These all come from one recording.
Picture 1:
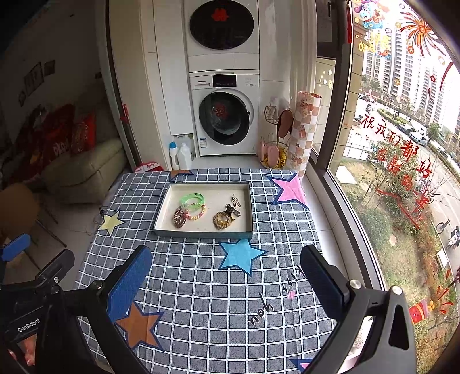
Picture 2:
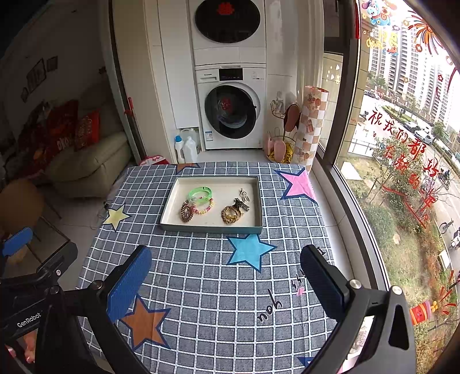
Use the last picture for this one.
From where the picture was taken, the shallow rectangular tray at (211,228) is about 47 cm away.
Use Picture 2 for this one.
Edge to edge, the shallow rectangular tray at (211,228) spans 30 cm.
